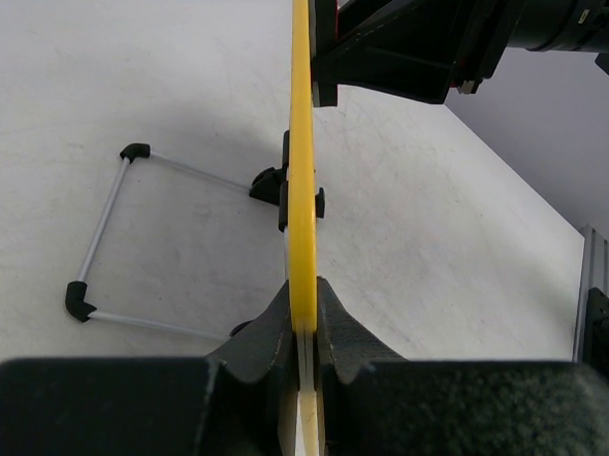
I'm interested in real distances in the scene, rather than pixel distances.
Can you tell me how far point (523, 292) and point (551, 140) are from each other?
352 mm

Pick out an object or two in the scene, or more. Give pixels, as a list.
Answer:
- wire stand (98, 234)

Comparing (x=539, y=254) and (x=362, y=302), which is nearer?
(x=362, y=302)

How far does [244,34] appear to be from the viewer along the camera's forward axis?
53.6cm

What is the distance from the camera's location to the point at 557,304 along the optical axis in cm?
52.7

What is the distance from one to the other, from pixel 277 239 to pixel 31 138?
19.7cm

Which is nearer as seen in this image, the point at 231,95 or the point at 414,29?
the point at 414,29

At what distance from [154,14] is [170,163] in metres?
0.226

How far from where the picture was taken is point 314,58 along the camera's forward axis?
238 millimetres

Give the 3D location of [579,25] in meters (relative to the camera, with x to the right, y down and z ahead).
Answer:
(0.148, -0.109, 0.217)

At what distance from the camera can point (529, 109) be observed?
2.328 ft

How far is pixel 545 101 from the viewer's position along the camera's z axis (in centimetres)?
69.1

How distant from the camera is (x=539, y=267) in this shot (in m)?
0.560

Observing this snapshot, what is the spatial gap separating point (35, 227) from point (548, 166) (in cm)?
78.2

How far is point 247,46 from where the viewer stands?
1.715 ft

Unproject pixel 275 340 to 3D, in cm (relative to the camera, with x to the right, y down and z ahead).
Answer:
(-0.6, 2.5, 8.7)

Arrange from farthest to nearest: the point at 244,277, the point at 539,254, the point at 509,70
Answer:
1. the point at 509,70
2. the point at 539,254
3. the point at 244,277

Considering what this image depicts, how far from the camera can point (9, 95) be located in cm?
30.8
